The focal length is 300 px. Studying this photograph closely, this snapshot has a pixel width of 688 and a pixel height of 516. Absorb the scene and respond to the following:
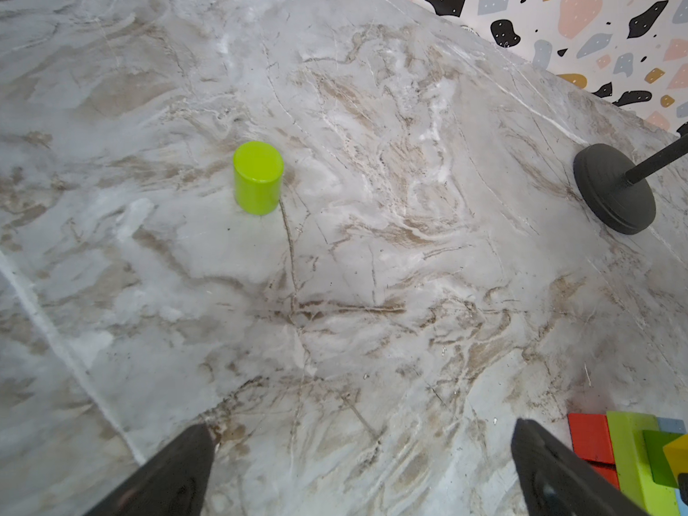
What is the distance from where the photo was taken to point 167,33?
10.25 inches

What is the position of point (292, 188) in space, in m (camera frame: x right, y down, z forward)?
(-0.038, -0.049, 0.239)

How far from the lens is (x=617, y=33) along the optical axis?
406mm

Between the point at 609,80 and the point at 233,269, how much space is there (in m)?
0.61

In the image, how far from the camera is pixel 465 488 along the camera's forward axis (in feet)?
0.62

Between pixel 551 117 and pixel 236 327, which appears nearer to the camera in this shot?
pixel 236 327

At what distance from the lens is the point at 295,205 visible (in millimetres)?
234

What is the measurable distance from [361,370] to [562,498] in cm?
14.2

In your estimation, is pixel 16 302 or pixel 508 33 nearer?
pixel 16 302

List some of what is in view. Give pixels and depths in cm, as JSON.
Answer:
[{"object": "lime green cylinder", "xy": [258, 177], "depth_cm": 19.1}]

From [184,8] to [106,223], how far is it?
19.3 centimetres

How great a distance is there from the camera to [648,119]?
19.43 inches

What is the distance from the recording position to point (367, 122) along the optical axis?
28.7 cm

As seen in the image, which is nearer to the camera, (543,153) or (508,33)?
(543,153)

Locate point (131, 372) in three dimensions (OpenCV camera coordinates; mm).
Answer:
(-113, 58, 170)

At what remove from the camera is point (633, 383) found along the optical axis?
261 millimetres

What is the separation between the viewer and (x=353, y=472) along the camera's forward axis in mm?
178

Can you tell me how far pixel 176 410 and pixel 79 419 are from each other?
42mm
